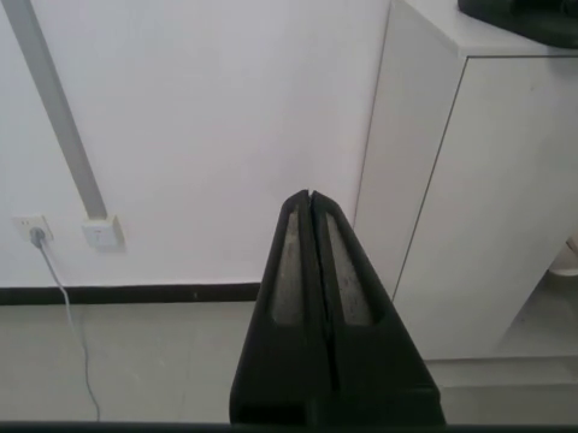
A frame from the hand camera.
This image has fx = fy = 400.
the point at (538, 354)/the point at (7, 34) farther from lens ... The point at (538, 354)
nearest pick (the point at (541, 399), the point at (546, 54)) ... The point at (546, 54)
which nearer the point at (366, 70) or the point at (113, 251) ... The point at (366, 70)
